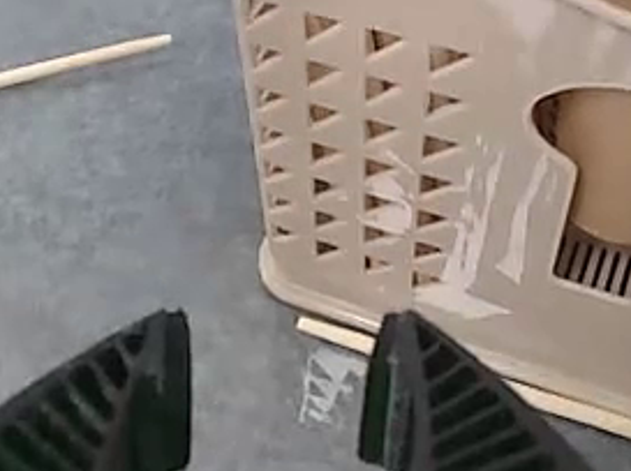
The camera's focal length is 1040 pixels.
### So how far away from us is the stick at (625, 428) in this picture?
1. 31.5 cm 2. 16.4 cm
1.

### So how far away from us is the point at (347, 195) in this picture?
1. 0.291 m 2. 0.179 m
1.

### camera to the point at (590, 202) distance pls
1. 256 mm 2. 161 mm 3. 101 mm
1.

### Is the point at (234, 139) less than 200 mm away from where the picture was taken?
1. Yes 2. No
2.

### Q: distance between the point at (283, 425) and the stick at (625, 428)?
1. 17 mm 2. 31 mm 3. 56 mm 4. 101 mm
4.

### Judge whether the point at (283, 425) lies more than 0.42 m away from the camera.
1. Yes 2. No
2.

